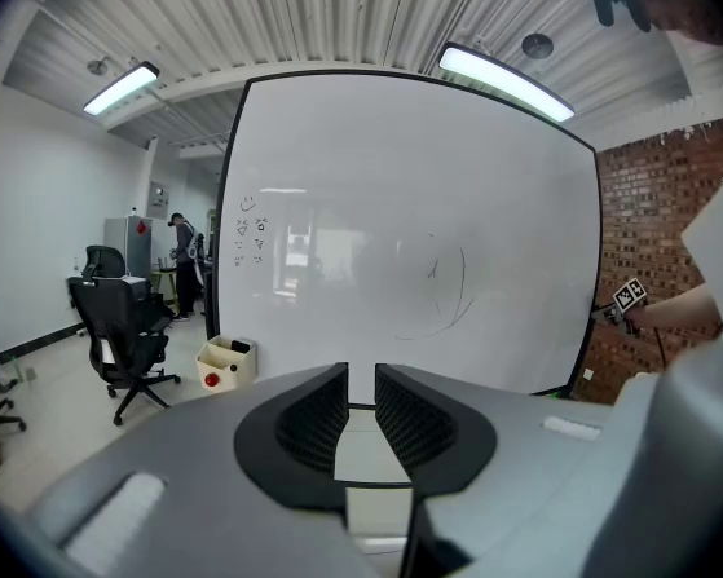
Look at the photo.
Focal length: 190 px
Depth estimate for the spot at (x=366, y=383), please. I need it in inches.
18.0 inches
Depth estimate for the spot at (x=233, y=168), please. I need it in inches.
14.3 inches
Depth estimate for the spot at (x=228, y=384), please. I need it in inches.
13.8 inches
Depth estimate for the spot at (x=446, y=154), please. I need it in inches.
14.3 inches
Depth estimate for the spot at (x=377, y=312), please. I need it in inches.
16.8 inches
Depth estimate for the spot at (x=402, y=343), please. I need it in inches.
17.3 inches
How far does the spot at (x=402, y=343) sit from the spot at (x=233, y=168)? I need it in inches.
22.7 inches
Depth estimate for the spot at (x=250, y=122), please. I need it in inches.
13.5 inches
